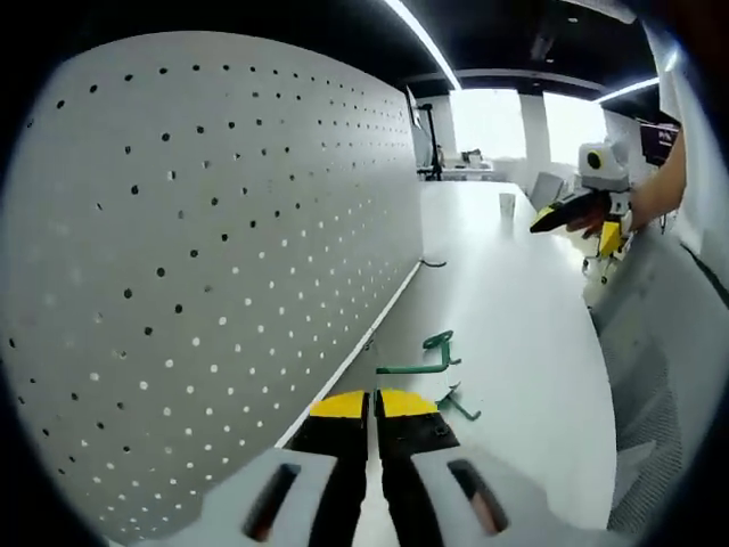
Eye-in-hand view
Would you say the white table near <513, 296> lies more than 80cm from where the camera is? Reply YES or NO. NO
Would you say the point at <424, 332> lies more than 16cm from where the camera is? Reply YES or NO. YES
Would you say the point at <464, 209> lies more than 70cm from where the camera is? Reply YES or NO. YES
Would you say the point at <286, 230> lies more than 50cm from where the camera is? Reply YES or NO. NO
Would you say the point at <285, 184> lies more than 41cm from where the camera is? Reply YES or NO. NO
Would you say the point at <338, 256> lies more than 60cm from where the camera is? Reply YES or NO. NO
